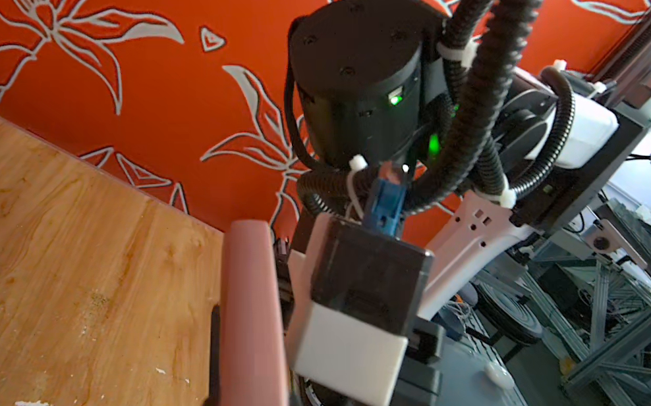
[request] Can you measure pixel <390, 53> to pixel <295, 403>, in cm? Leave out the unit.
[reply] 15.1
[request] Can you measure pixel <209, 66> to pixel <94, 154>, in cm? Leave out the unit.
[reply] 26.2
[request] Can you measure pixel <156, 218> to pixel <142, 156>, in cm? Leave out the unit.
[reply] 13.8
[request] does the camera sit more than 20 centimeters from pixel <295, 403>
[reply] no
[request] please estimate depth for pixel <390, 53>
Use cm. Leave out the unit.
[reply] 20.0
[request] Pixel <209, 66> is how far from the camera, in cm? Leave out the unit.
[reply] 68.9
